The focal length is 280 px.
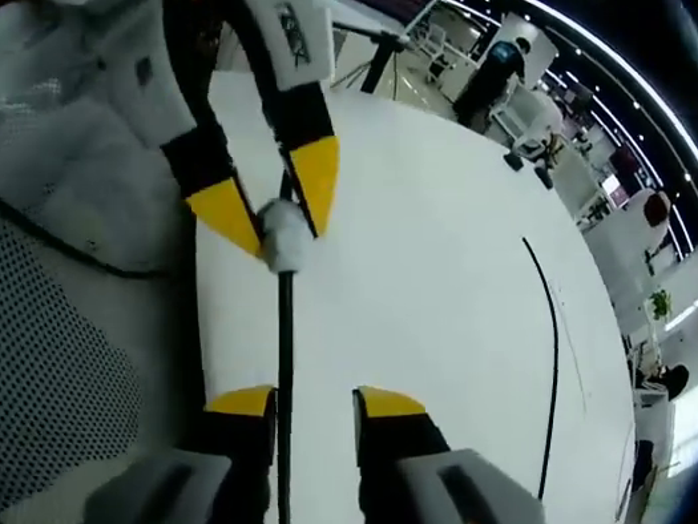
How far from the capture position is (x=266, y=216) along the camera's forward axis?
0.118 meters

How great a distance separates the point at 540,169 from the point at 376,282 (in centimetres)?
96.3

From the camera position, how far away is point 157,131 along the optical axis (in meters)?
0.072

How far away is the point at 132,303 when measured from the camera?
165mm

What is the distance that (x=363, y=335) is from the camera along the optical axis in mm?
238

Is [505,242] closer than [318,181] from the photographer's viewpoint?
No

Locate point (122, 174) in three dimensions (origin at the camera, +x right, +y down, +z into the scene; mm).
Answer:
(-231, -93, 212)

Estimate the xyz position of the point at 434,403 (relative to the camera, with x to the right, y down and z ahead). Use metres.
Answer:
(0.082, 0.131, 0.231)

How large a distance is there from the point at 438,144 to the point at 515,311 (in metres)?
0.352

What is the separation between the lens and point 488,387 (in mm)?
265

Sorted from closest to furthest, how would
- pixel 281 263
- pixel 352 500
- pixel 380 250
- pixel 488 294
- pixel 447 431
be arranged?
pixel 281 263
pixel 352 500
pixel 447 431
pixel 380 250
pixel 488 294

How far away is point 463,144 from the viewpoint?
1.942 ft

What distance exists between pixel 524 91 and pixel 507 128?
1.505ft

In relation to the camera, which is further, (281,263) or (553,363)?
(553,363)

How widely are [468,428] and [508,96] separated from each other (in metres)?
3.097

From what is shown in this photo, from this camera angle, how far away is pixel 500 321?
0.327 m

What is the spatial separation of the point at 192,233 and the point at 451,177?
1.375ft

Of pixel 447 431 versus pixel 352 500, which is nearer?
pixel 352 500

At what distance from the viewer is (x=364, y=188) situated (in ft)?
1.118

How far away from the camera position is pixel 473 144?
63.2 centimetres

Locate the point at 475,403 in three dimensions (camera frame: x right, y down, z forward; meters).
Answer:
(0.137, 0.146, 0.248)

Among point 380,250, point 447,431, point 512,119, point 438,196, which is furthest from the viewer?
point 512,119

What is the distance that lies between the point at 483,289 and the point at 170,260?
356mm
